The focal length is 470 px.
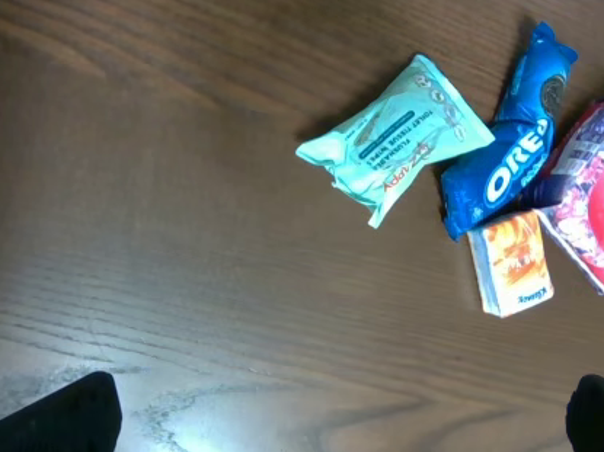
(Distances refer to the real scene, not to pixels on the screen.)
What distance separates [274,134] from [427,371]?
8.62 inches

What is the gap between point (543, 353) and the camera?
0.394 metres

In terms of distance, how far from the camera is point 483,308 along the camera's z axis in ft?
1.224

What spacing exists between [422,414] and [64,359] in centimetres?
26.3

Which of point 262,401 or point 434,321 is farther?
point 434,321

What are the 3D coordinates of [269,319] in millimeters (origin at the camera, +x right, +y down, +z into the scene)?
(-22, 67, 341)

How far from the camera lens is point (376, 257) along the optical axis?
35.7 centimetres

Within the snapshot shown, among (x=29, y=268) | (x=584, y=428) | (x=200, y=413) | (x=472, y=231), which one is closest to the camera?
(x=584, y=428)

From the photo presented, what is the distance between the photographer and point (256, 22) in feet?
1.093

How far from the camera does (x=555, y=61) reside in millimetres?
347

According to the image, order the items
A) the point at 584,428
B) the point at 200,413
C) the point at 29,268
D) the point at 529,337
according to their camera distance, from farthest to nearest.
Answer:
the point at 529,337, the point at 200,413, the point at 29,268, the point at 584,428

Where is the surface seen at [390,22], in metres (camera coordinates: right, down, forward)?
(0.068, -0.154, 0.355)

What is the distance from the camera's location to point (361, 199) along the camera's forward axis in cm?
32.2

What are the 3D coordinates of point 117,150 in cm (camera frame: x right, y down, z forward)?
(-11.8, -4.9, 31.6)

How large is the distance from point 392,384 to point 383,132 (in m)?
0.193

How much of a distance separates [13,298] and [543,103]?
388mm

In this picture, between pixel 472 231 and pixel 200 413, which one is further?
pixel 472 231

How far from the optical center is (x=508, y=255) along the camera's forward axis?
34.9 centimetres

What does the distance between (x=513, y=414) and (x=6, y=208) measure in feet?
1.344

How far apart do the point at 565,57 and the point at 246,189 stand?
26.6 cm

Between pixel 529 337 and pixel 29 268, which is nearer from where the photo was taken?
pixel 29 268

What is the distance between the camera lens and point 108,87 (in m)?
0.314

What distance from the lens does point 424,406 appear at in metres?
0.370
